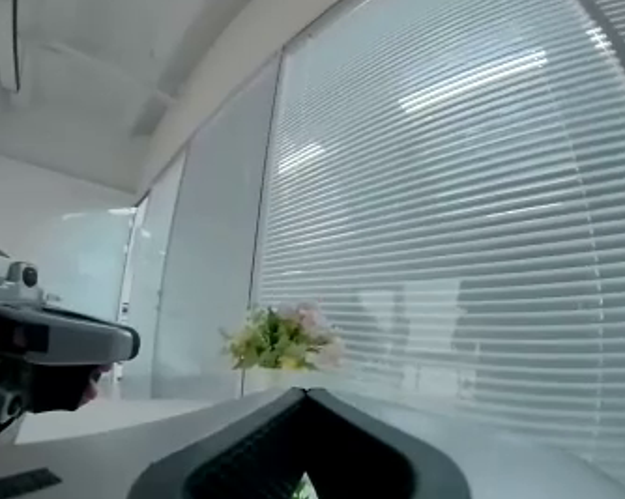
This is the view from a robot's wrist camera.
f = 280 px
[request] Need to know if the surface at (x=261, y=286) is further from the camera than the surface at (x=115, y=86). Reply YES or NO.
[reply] NO
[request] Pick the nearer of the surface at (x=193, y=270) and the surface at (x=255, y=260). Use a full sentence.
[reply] Of the surface at (x=193, y=270) and the surface at (x=255, y=260), nearest the camera position is the surface at (x=255, y=260).
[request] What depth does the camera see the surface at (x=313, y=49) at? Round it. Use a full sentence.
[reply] The camera is separated from the surface at (x=313, y=49) by 1.02 meters.
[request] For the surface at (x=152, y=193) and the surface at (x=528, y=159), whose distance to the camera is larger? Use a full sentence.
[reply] Between the surface at (x=528, y=159) and the surface at (x=152, y=193), the one that lies farther from the camera is the surface at (x=152, y=193).
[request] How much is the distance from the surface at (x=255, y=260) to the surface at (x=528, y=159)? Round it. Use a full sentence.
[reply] The estimated distance from the surface at (x=528, y=159) to the surface at (x=255, y=260) is 0.84 meters.
